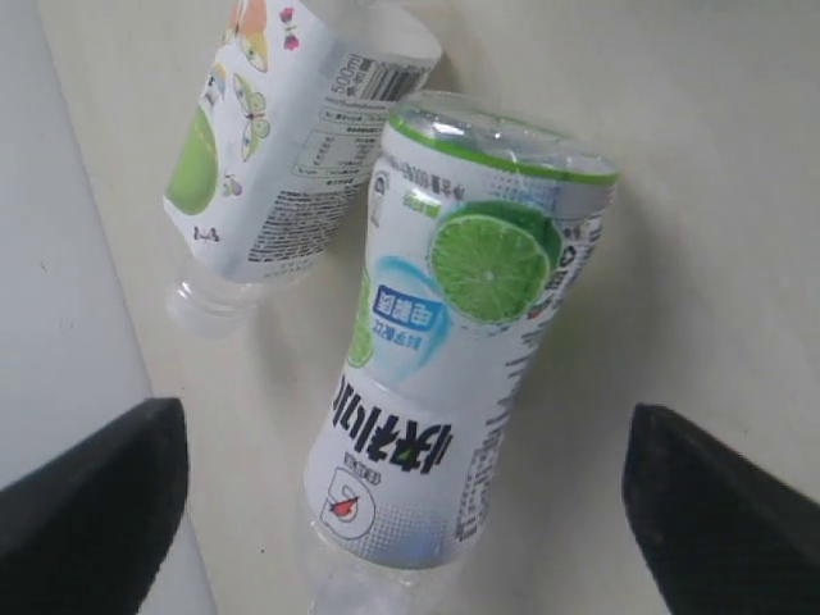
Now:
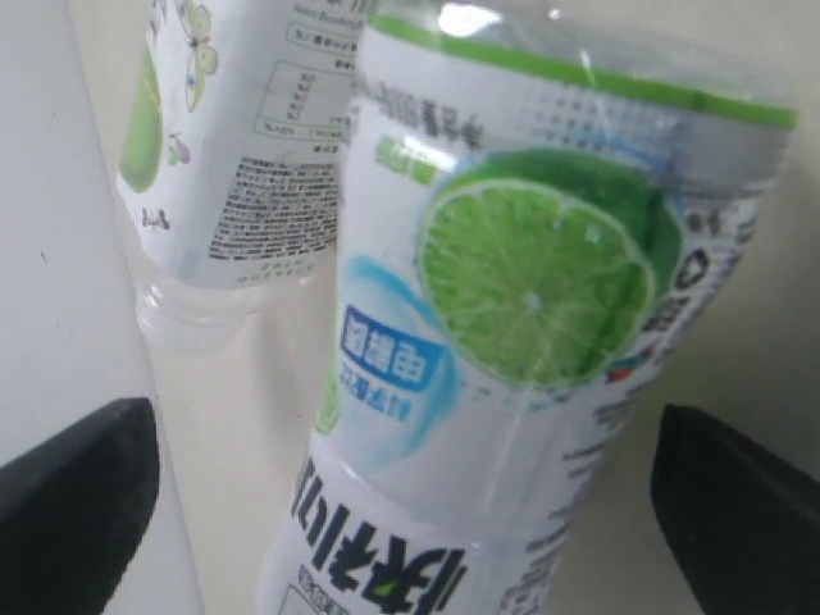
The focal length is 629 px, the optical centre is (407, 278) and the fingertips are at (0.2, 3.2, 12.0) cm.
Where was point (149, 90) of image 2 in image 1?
[204, 142]
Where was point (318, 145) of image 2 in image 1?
[330, 180]
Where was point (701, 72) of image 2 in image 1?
[566, 160]
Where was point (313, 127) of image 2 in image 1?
[328, 169]
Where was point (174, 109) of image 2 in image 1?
[230, 158]
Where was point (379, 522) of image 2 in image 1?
[400, 413]
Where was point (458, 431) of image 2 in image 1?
[449, 352]
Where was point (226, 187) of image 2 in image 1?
[267, 211]
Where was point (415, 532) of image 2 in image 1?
[422, 416]
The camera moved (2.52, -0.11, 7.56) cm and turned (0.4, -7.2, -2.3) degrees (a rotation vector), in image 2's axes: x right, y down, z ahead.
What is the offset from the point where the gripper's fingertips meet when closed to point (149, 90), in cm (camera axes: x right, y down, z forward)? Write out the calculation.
Same point in image 1: (204, 142)
Lens distortion: small
Without the rotation = (204, 142) rotated by (-0.4, 7.2, 2.3) degrees = (294, 145)
Shift in x = 294 - 149 = 145 px
Pixels from centre = 294 - 407 = -113 px
Depth = (focal length * move right - pixels from centre * move ahead) / shift = (629 * 2.52 - (-113) * 7.56) / 145 = (1585.08 - (-854.28)) / 145 = 2439.36 / 145 = 16.8 cm
Right of the camera = (x - centre x) * depth / focal length = (149 - 407) * 16.8 / 629 = -6.9 cm
Down from the camera = (y - centre y) * depth / focal length = (90 - 278) * 16.8 / 629 = -5.0 cm
From the fingertips = (right, down, depth) - fingertips = (-6.9, -5.0, 16.8) - (0.2, 3.2, 12.0) = (-7.1, -8.2, 4.8) cm
Would the fingertips close on that exact spot? no
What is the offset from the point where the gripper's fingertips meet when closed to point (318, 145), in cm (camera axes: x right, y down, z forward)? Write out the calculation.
Same point in image 1: (330, 180)
Lens distortion: small
Without the rotation = (330, 180) rotated by (-0.4, 7.2, 2.3) degrees = (413, 184)
Shift in x = 413 - 318 = 95 px
Pixels from centre = 413 - 407 = 6 px
Depth = (focal length * move right - pixels from centre * move ahead) / shift = (629 * 2.52 - 6 * 7.56) / 95 = (1585.08 - 45.36) / 95 = 1539.72 / 95 = 16.2 cm
Right of the camera = (x - centre x) * depth / focal length = (318 - 407) * 16.2 / 629 = -2.3 cm
Down from the camera = (y - centre y) * depth / focal length = (145 - 278) * 16.2 / 629 = -3.4 cm
From the fingertips = (right, down, depth) - fingertips = (-2.3, -3.4, 16.2) - (0.2, 3.2, 12.0) = (-2.5, -6.6, 4.2) cm
Would the fingertips close on that exact spot? no
